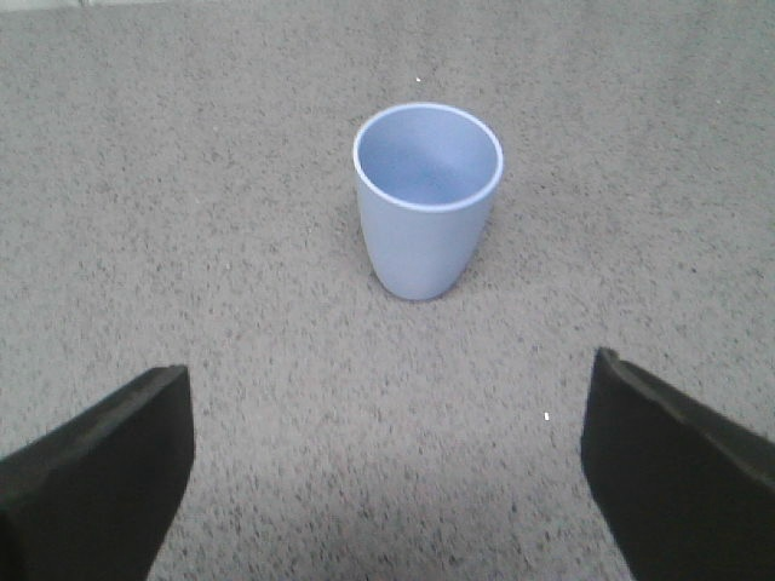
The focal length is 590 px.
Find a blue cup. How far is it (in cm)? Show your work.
Pixel: (429, 160)
Endpoints: (422, 103), (442, 292)
Apparent size = sqrt((442 - 422)**2 + (292 - 103)**2) = 190 px
True size ~ 11.4 cm
Distance from the camera = focal length * true size / apparent size = 590 * 11.4 / 190 = 35.4 cm
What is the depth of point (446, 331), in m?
0.37
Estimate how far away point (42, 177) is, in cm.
43.3
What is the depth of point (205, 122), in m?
0.47
